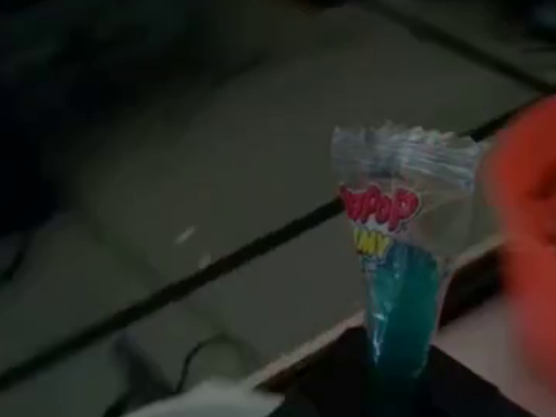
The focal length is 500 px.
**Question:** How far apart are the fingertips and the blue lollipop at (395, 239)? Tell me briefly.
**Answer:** About 34 millimetres.

